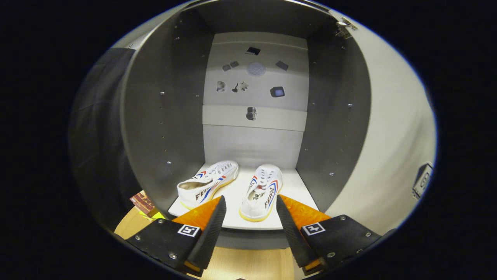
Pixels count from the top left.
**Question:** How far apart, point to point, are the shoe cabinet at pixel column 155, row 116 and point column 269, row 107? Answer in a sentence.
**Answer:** A straight line from the shoe cabinet at pixel column 155, row 116 to point column 269, row 107 would be 31 cm long.

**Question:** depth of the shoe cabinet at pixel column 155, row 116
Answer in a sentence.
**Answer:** The estimated depth of the shoe cabinet at pixel column 155, row 116 from the camera is 17 cm.

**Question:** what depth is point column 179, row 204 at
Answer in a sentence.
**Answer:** The distance from the camera to point column 179, row 204 is 22 cm.

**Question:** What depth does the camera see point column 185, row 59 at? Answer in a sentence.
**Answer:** Along the camera's viewing axis, point column 185, row 59 is 20 cm out.

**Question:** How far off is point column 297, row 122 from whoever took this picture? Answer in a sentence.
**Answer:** The camera is separated from point column 297, row 122 by 38 cm.

